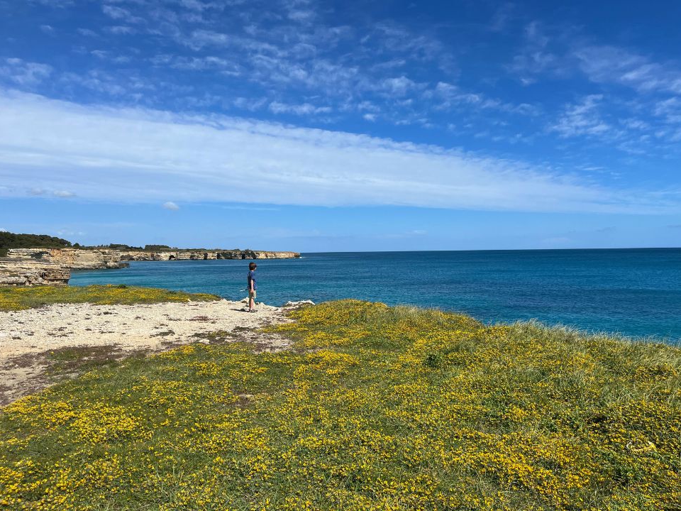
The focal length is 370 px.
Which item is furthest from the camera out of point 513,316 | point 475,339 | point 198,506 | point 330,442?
point 513,316

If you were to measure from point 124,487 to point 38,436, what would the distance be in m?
4.07

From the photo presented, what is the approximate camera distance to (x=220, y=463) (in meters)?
9.50

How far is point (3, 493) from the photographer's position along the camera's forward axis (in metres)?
8.40

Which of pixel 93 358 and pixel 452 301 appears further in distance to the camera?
pixel 452 301

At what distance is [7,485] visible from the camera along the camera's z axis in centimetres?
867

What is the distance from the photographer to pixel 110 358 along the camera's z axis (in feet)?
63.3

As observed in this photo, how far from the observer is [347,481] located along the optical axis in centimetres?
886

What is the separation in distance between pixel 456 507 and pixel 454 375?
7313 millimetres

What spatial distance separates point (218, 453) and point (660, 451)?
11.4 m

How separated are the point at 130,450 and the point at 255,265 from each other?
70.5 ft

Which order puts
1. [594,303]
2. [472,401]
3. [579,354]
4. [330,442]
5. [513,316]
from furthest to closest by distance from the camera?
[594,303], [513,316], [579,354], [472,401], [330,442]

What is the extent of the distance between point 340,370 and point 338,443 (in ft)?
20.5

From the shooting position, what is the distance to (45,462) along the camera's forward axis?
9607mm

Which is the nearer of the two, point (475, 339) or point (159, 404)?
point (159, 404)

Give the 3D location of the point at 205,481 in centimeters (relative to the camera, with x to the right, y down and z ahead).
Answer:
(-319, 535, 883)

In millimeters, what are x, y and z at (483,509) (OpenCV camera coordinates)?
(2998, 5347, 7828)

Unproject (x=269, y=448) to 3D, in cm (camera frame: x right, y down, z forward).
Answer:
(-189, 516, 994)

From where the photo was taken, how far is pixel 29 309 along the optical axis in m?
31.7

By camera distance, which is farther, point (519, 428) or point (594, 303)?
point (594, 303)

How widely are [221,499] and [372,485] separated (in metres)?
3.38

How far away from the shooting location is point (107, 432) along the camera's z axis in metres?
10.9

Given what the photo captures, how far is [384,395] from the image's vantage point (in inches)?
532
